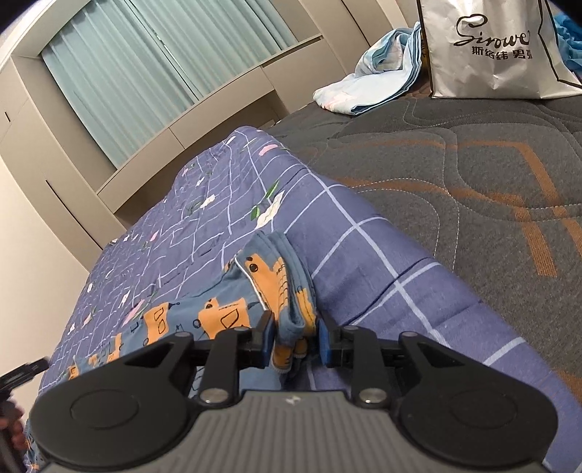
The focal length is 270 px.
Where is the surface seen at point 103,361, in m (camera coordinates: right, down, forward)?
(-0.233, 0.133, 0.251)

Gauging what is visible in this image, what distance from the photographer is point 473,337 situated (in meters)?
0.10

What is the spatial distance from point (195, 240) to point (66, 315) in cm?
168.8

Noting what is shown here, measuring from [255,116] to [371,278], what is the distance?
5.734 ft

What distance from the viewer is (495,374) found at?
0.05 meters

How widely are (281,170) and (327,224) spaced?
184 millimetres

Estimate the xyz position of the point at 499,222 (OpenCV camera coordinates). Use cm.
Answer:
(16.5, -2.4, 16.9)

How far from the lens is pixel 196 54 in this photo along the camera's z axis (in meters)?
1.54

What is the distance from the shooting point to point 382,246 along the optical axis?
162mm

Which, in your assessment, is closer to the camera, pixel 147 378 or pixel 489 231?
pixel 147 378

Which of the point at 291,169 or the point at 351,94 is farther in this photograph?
the point at 351,94

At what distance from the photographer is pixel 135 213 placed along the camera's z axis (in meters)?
1.75

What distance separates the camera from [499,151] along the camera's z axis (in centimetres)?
22.2

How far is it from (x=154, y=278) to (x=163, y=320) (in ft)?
0.55

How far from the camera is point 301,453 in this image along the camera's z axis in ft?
0.13

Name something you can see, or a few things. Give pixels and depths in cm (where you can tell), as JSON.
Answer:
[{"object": "checked quilt", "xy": [382, 262], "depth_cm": 15.5}, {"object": "white bag", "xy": [487, 55]}, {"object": "pants", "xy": [276, 287], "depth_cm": 16.4}]

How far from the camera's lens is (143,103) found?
163.2 centimetres

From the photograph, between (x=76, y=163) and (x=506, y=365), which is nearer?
(x=506, y=365)
